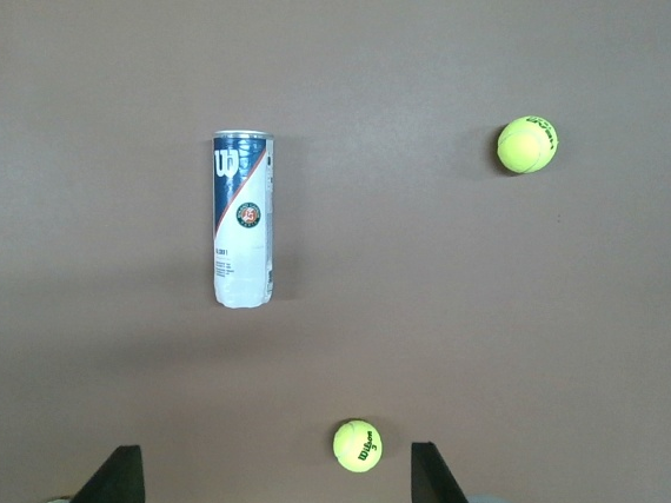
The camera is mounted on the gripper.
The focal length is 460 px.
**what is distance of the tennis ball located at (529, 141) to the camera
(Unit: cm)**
53.3 centimetres

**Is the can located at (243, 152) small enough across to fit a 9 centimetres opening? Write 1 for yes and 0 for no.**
1

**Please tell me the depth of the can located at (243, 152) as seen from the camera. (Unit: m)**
0.523 metres

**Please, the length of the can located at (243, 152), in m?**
0.210 metres

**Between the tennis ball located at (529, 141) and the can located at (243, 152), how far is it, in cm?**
33.6 centimetres

